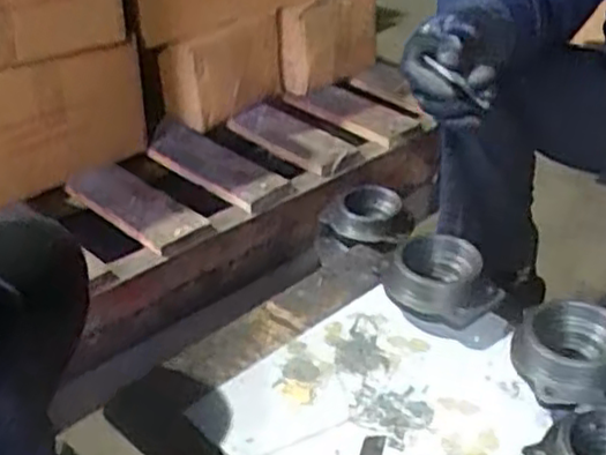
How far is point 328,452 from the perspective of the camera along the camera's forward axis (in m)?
0.65

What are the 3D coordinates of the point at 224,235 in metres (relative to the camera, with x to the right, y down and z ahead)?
(-0.120, 0.011, 1.209)

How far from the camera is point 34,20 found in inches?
44.65

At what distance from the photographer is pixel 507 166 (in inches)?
42.26

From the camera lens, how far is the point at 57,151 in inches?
47.56

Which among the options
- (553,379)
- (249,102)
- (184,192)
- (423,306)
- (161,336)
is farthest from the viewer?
(249,102)

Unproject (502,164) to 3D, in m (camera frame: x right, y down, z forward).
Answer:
(0.275, -0.087, 1.080)

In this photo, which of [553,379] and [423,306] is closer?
[553,379]

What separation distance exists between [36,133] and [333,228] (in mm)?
480

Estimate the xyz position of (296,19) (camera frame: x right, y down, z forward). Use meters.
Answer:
(-0.012, -0.374, 1.416)

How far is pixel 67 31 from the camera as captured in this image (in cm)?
115.0

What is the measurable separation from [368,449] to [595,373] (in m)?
0.20

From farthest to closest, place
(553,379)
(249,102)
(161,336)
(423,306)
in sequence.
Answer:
(249,102) > (161,336) > (423,306) > (553,379)

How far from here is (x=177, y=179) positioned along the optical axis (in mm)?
1286

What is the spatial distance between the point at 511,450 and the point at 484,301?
16.1 centimetres

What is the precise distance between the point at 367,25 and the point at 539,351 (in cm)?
90.9

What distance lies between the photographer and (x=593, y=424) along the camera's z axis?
61.4 cm

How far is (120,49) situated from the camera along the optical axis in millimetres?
1189

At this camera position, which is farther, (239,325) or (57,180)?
(57,180)

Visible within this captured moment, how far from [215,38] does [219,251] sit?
417mm

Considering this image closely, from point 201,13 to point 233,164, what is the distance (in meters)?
0.28

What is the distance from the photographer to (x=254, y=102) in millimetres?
1452

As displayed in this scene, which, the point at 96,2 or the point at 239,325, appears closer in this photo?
the point at 239,325
